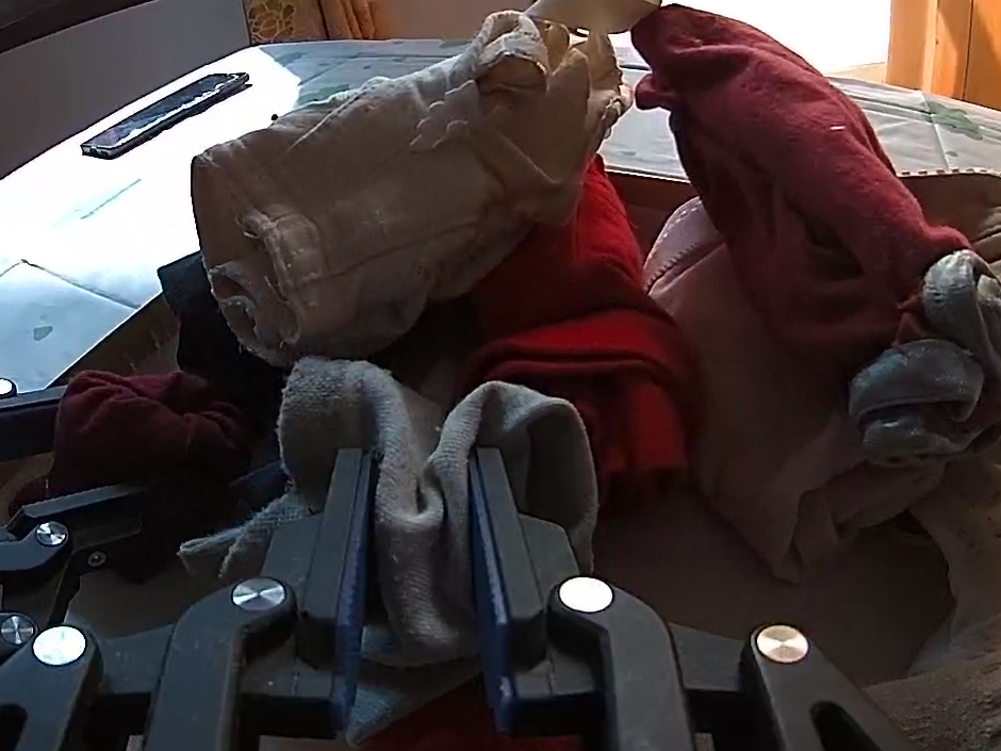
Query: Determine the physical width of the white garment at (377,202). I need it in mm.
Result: 62 mm
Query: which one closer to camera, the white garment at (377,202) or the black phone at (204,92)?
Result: The white garment
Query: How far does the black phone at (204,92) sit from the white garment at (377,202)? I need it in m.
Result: 0.476 m
